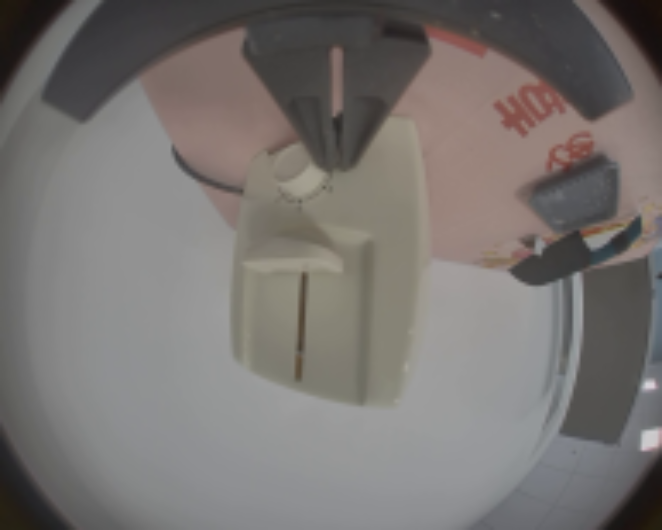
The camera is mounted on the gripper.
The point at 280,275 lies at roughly 103 millimetres from the camera.
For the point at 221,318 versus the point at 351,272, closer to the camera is the point at 351,272.
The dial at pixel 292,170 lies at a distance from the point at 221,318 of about 291 millimetres.
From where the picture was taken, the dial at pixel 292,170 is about 88 millimetres away.
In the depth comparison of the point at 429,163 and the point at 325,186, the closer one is the point at 325,186.
